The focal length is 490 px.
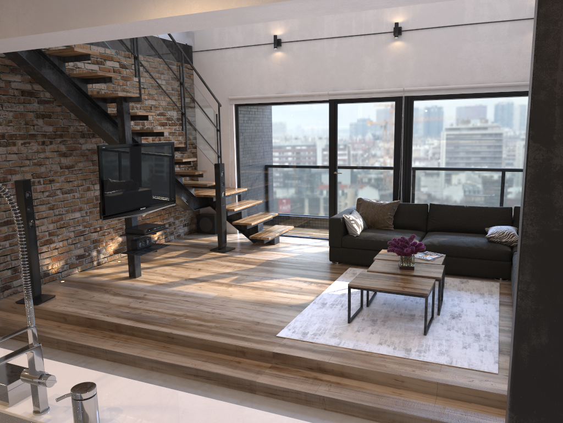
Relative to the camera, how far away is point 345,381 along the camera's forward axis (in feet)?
11.2

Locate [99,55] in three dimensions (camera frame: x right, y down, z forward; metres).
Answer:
(-2.21, -1.98, 5.92)

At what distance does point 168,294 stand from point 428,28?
457cm

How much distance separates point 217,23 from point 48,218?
3621 millimetres

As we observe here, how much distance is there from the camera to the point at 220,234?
22.0 ft

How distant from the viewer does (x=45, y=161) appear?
530cm

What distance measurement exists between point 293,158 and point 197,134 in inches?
66.4

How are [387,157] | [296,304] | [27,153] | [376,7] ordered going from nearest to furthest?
[376,7]
[296,304]
[27,153]
[387,157]

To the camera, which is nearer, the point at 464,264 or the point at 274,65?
the point at 464,264

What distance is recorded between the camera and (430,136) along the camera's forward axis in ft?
21.4

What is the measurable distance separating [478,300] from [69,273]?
4472 millimetres

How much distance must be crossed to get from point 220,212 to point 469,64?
3.71 meters

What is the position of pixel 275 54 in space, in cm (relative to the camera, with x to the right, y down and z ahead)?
(-8, -240, 711)

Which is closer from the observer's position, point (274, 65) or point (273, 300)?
point (273, 300)

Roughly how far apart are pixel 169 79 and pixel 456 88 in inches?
140

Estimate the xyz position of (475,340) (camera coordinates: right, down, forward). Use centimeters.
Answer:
(150, 94, 377)

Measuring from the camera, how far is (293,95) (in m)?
7.05

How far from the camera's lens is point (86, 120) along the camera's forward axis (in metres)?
5.23

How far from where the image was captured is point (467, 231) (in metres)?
5.91

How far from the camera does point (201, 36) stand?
24.8 ft

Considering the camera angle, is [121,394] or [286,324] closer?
[121,394]

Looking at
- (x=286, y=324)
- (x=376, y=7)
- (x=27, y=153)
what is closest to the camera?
(x=376, y=7)

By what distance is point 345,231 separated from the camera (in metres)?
6.00
